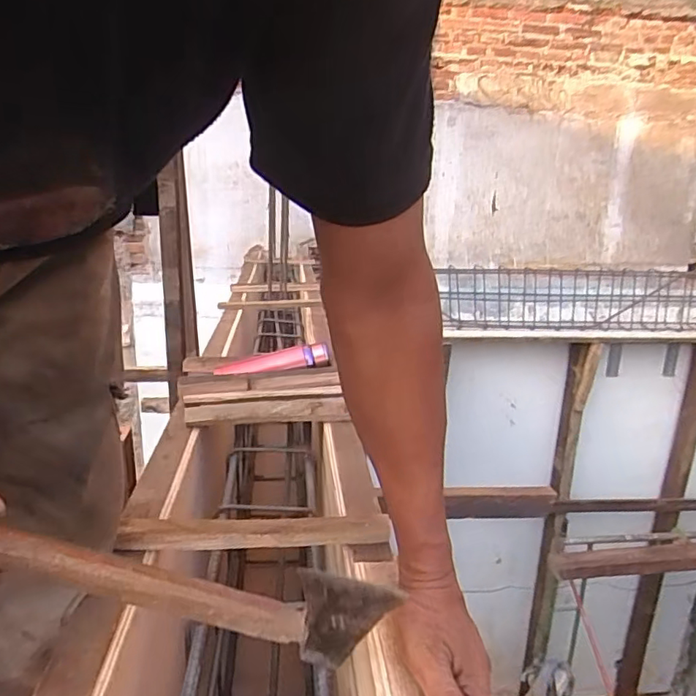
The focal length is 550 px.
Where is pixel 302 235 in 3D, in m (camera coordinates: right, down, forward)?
(-0.240, -0.594, 2.898)

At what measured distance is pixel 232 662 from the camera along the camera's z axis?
868mm

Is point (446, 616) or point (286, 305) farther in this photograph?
point (286, 305)

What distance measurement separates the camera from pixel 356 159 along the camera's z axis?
331 mm

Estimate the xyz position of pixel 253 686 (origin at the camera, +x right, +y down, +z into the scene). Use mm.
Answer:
(-147, 526, 857)

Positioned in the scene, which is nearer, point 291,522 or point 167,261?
point 291,522

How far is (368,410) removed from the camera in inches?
16.11

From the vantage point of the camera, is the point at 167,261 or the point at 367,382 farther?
the point at 167,261

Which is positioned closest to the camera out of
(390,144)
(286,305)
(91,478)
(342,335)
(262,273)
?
(390,144)

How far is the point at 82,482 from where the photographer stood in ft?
1.643

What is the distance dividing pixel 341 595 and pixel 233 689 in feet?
2.269

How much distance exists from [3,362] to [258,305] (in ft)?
4.510

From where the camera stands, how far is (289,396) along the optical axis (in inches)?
38.13

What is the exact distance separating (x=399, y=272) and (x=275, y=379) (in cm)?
67.2

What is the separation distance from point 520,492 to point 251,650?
0.914 m

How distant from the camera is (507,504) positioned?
1.546m

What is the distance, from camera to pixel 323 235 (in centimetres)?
36.3

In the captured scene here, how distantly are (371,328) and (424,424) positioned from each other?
0.306ft

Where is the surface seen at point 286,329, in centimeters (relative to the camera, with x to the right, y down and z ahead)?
(-20.2, -6.1, 180.0)

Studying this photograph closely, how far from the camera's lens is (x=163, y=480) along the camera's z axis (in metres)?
0.742

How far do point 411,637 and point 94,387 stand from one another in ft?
1.125

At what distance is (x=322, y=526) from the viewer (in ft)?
2.046

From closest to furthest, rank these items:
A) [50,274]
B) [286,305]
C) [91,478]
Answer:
[50,274]
[91,478]
[286,305]
